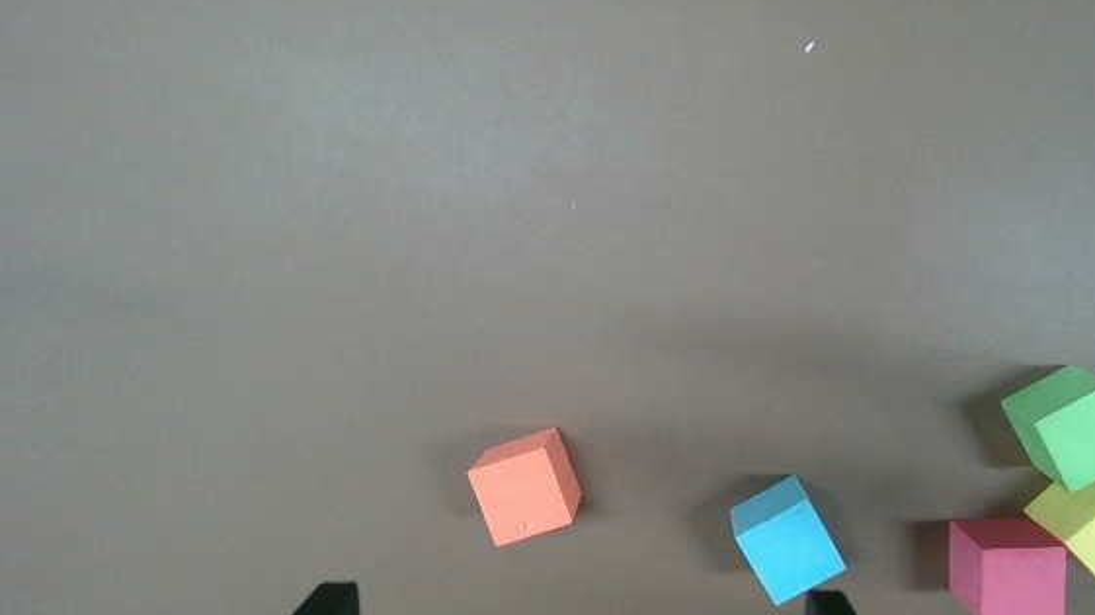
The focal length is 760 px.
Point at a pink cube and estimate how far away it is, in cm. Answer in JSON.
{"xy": [1008, 567], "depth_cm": 54.2}
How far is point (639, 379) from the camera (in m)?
0.590
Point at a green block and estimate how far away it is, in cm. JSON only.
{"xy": [1074, 422], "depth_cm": 52.5}
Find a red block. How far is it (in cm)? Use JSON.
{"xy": [527, 489], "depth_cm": 54.1}
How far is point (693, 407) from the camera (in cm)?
59.2
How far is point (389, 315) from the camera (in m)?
0.586
